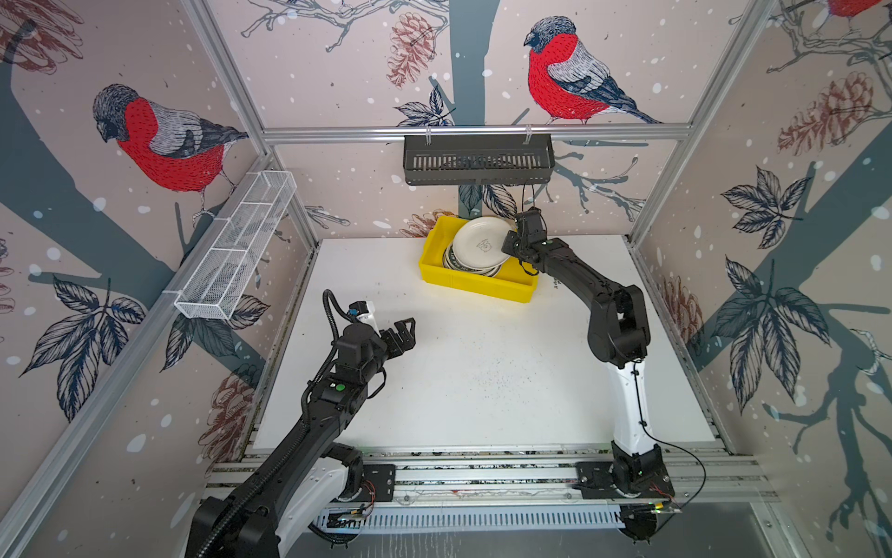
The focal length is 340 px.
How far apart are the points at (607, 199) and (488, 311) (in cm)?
58.3
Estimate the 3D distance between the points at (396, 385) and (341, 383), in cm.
30.9
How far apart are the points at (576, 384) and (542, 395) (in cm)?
10.0
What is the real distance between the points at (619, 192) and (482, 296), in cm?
59.5
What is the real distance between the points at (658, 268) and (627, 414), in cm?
69.4
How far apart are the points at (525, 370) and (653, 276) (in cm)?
62.2
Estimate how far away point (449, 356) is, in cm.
95.0
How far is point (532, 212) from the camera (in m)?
0.821
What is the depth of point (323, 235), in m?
1.279
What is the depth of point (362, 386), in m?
0.621
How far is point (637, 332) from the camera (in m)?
0.612
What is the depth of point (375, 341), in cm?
63.9
